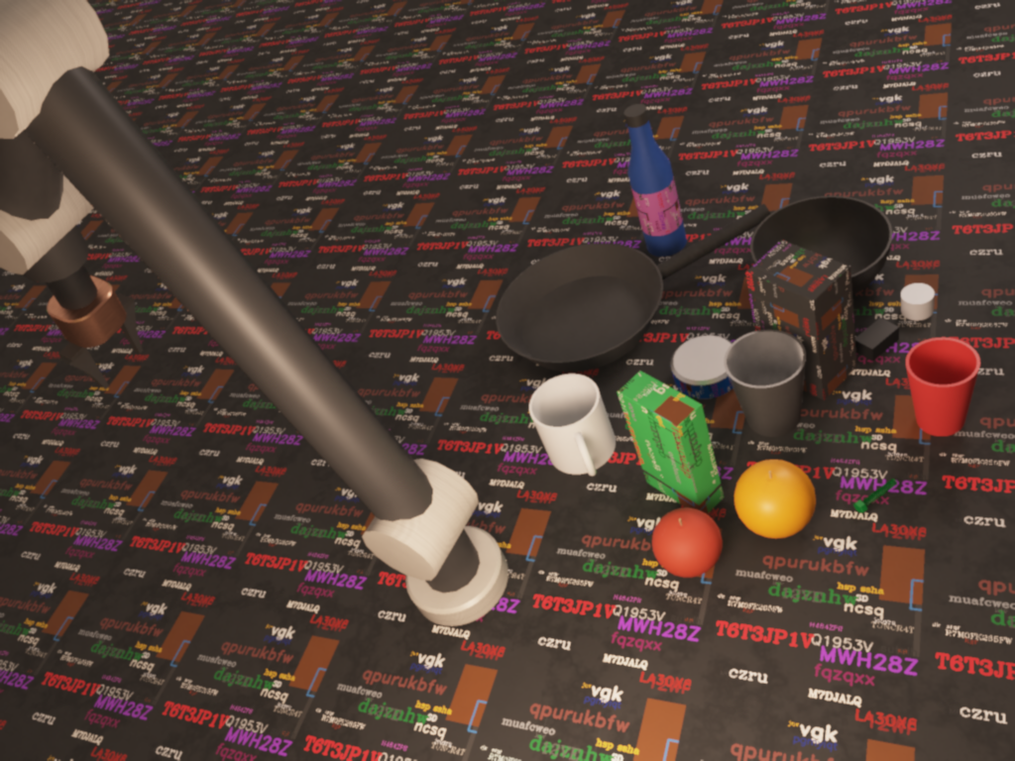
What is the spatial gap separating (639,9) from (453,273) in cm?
81.1

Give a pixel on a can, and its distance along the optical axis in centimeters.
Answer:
[702, 368], 115.8 centimeters

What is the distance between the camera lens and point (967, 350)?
98.6 centimetres

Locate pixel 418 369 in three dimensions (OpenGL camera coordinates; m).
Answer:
(-0.131, 0.017, -1.373)

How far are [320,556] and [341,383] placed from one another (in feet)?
1.273

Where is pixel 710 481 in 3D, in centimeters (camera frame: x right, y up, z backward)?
(22.3, -11.1, -102.7)

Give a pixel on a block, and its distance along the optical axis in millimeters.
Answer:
(876, 339), 1122 millimeters

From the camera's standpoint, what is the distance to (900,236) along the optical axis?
125.7cm

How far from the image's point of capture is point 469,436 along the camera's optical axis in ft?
4.099

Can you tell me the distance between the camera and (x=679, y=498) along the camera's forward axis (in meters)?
1.065

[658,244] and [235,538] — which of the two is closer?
[235,538]

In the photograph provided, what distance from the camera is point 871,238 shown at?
1.220 meters

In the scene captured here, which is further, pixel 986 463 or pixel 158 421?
pixel 158 421

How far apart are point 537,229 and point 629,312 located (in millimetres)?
283

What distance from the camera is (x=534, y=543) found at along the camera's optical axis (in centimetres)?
110.0

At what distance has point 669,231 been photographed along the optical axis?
4.407 ft

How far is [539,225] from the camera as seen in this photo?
152.2cm

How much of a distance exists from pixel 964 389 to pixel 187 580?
96.8 centimetres
